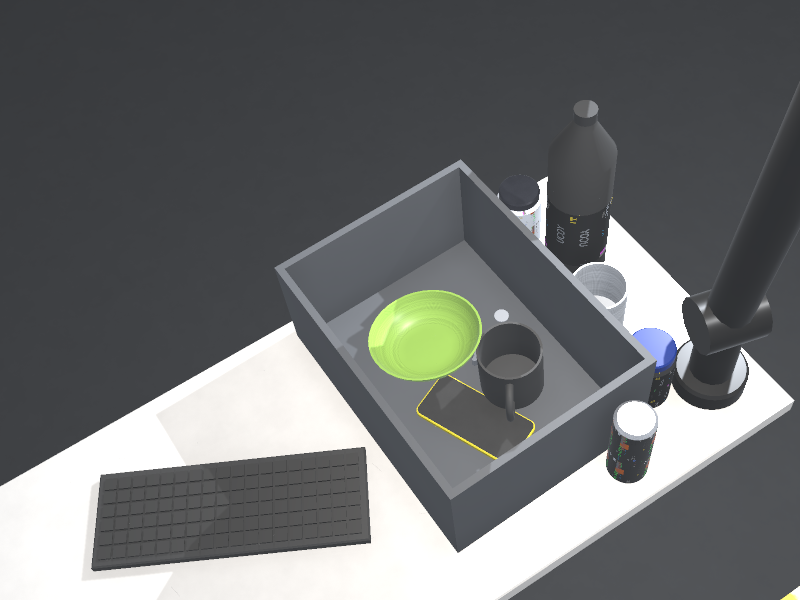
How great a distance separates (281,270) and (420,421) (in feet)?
0.91

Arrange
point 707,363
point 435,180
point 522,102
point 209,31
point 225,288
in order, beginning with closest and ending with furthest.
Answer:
point 707,363 → point 435,180 → point 225,288 → point 522,102 → point 209,31

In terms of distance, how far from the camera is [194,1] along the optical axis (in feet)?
10.70

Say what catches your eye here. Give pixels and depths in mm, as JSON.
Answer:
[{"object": "can", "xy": [631, 441], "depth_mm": 1224}, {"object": "mug", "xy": [510, 359], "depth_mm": 1420}]

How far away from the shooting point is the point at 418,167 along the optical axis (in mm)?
2794

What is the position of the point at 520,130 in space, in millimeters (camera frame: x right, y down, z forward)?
(329, -463, 2833)

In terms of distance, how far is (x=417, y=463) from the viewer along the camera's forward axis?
121.4 cm

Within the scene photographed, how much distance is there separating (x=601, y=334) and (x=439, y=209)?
1.010 feet

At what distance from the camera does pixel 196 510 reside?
1.35 m

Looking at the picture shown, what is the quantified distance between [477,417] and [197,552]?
0.40m

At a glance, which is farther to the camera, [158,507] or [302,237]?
[302,237]

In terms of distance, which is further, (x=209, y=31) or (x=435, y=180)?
(x=209, y=31)

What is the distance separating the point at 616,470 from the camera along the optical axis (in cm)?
130.6

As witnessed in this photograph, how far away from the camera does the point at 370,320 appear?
1.50 metres

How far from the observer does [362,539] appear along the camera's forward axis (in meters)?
1.31

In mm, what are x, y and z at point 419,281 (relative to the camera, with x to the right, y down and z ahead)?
(29, -27, 1529)

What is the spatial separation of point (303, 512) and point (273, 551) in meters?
0.06

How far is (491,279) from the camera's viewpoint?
1.52m
